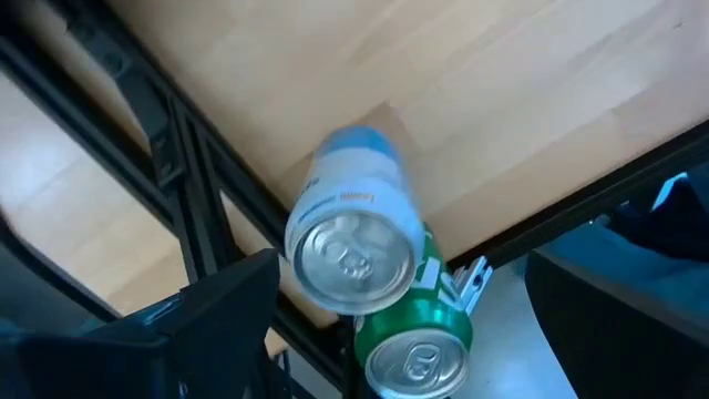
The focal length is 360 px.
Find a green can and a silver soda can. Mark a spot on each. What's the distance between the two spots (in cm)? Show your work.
Green can: pixel (414, 337), depth ~ 18.0 cm
Silver soda can: pixel (356, 236), depth ~ 15.7 cm
Difference across the image ~ 6.1 cm
Depth difference = 18.0 - 15.7 = 2.3 cm
Total distance = sqrt(difference across the image**2 + depth difference**2) = sqrt(6.1**2 + 2.3**2) = 6.5 cm
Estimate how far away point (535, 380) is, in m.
0.375
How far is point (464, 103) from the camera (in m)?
0.249
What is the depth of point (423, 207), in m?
0.288
